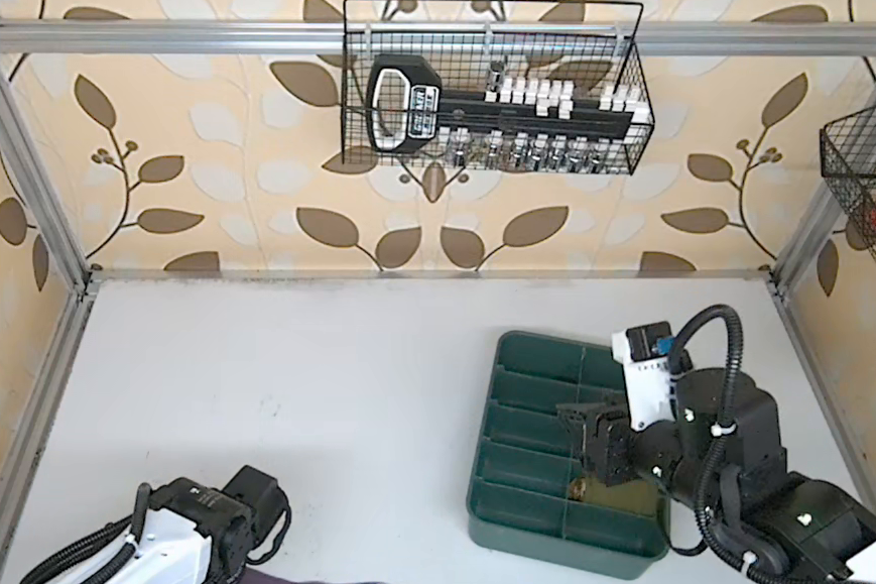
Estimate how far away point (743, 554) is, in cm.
52.7
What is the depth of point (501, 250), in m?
1.23
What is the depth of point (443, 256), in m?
1.24
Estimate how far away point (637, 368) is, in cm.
65.9
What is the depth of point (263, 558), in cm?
71.8
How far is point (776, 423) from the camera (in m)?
0.55
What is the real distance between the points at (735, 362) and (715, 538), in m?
0.14
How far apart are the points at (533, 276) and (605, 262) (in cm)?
12.6
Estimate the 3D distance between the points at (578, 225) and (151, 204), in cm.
67.4
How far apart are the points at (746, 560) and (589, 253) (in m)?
0.78
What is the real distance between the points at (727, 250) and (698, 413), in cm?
76.5
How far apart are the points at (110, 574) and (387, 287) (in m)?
0.77
